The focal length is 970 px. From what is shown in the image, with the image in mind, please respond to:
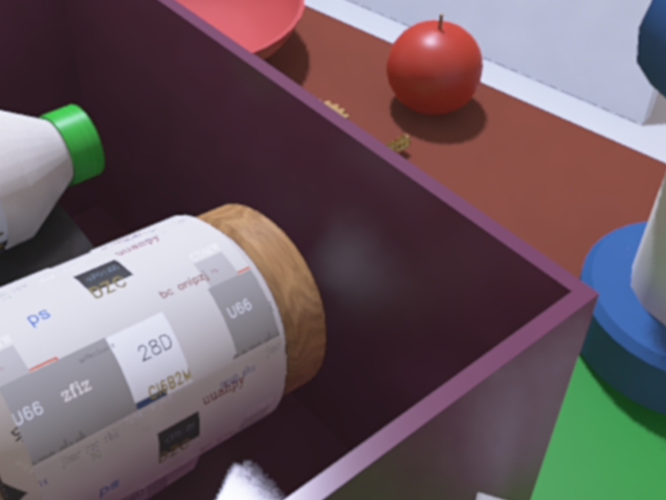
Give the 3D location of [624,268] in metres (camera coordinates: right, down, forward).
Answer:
(0.141, 0.009, 0.478)

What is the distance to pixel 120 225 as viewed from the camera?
0.530m

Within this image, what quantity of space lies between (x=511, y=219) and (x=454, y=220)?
0.258 m

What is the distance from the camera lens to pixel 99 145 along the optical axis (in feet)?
1.242

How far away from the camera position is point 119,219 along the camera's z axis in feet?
1.732

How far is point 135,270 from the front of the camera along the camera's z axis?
0.842ft

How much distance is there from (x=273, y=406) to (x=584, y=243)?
305 millimetres

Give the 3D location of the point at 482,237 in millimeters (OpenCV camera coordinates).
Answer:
(45, -4, 296)

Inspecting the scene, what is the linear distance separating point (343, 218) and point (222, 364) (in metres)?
0.108

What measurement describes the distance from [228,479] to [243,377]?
0.170 meters

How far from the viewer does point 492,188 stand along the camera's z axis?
0.572 m

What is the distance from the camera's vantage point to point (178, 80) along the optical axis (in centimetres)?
40.1

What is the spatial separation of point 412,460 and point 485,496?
0.153 feet

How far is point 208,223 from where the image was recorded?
28.8cm

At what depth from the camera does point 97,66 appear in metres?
0.458

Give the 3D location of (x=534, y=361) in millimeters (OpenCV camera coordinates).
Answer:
(55, 31, 271)

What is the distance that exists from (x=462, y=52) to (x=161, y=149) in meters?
0.224

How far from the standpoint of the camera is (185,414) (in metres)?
0.253
